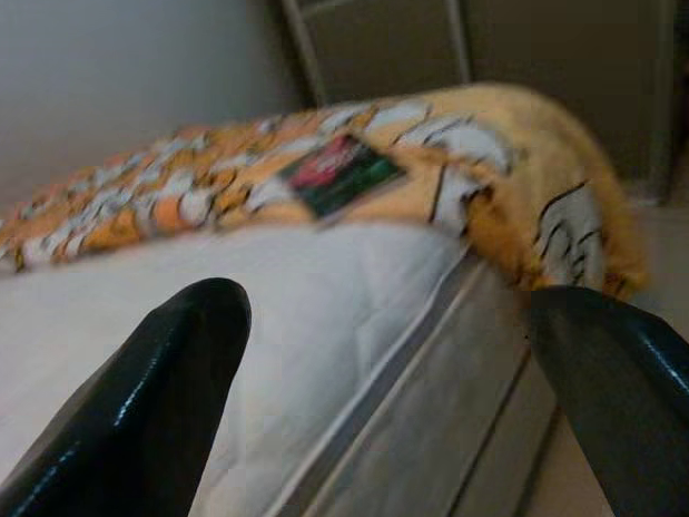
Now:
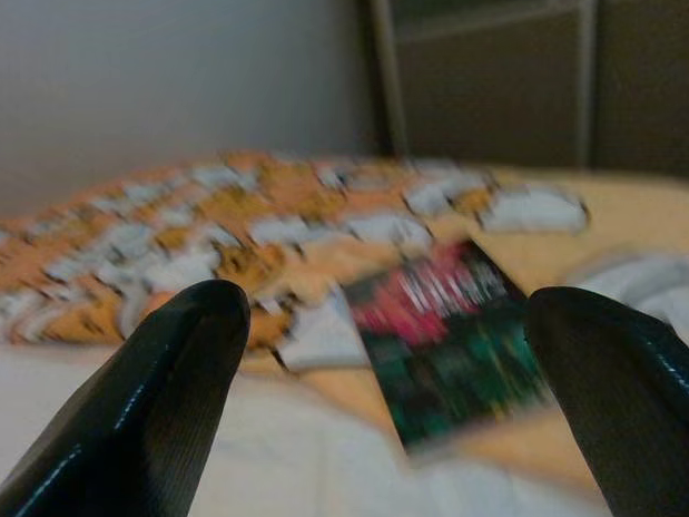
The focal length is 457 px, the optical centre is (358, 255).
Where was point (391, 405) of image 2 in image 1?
[309, 210]
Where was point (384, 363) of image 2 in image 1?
[304, 196]
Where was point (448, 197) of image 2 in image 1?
[345, 120]
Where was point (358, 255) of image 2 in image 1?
[287, 158]
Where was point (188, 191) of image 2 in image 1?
[153, 159]
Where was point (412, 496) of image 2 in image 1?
[323, 240]
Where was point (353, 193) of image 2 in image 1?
[281, 132]
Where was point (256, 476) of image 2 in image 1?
[241, 257]
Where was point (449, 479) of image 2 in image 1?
[341, 230]
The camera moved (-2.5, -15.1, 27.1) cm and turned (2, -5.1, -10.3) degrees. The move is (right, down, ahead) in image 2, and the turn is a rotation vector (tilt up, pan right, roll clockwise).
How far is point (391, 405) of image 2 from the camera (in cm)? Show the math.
Same point in image 1: (309, 210)
Lens distortion: small
With the camera's turn undone = (309, 210) rotated by (-2, 5.1, 10.3) degrees = (357, 222)
Disparity in y = 222 - 405 = -183 px
Pixels from centre = 222 - 255 = -33 px
Depth = (focal length * move down - pixels from centre * move ahead) / disparity = (457 * (-15.1) - (-33) * 27.1) / (-183) = (-6900.7 - (-894.3)) / (-183) = -6006.4 / (-183) = 32.8 cm
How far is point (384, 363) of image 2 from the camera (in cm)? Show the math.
Same point in image 1: (304, 196)
Lens distortion: small
With the camera's turn undone = (304, 196) rotated by (-2, 5.1, 10.3) degrees = (355, 207)
Disparity in y = 207 - 363 = -156 px
Pixels from centre = 207 - 255 = -48 px
Depth = (focal length * move down - pixels from centre * move ahead) / disparity = (457 * (-15.1) - (-48) * 27.1) / (-156) = (-6900.7 - (-1300.8)) / (-156) = -5599.9 / (-156) = 35.9 cm
